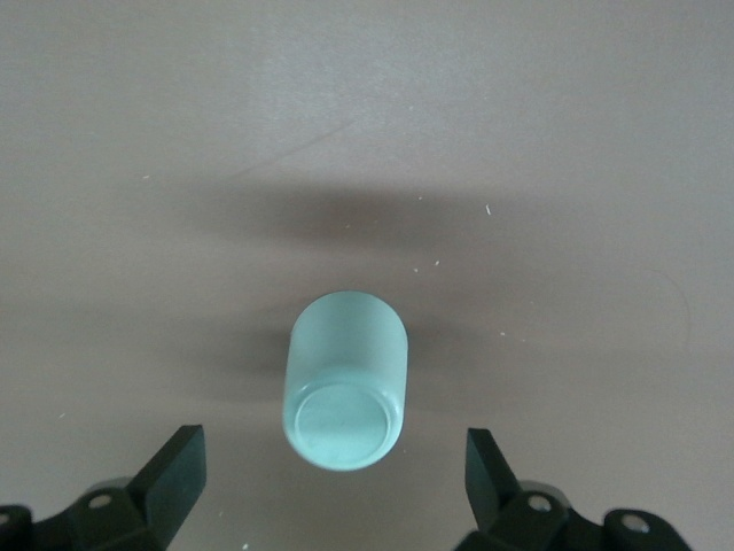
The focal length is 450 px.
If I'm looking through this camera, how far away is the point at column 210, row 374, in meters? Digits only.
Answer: 0.288
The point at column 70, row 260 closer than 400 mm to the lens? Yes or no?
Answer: yes
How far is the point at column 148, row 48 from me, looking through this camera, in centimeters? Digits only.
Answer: 23.4
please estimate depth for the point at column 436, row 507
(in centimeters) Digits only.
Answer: 32.0
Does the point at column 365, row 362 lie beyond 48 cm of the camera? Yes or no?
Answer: no
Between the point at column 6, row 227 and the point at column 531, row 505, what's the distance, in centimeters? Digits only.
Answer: 30.8
